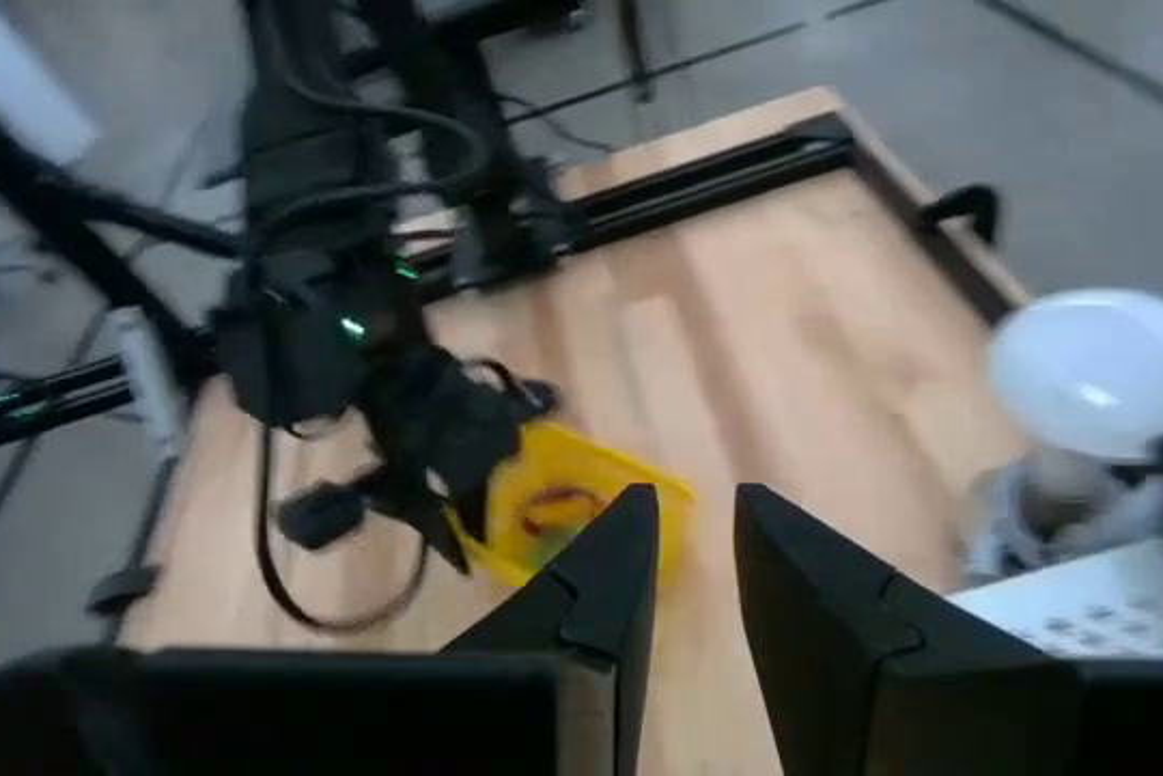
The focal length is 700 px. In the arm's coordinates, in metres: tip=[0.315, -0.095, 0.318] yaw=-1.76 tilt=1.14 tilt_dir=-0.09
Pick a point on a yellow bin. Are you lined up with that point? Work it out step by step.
Yellow bin: pixel (558, 483)
Where the gripper would land if it went straight down: below the picture
Offset right in the picture ≈ -0.128 m
Offset up in the picture ≈ 0.235 m
Picture right, in the arm's axes = (cos(yaw), sin(yaw)) = (cos(-1.76), sin(-1.76)) = (-0.188, -0.982)
Picture up, in the arm's axes = (-sin(yaw), cos(yaw)) = (0.982, -0.188)
Move = offset right × picture right + offset up × picture up = -0.128 × (-0.188, -0.982) + 0.235 × (0.982, -0.188) = (0.255, 0.082) m
Target = tip + move = (0.315, -0.095) + (0.255, 0.082) = (0.570, -0.013) m
Distance to move = √(0.255² + 0.082²) = 0.268 m
Lined up (within 0.02 m)? 0.268 ≥ 0.02, so no
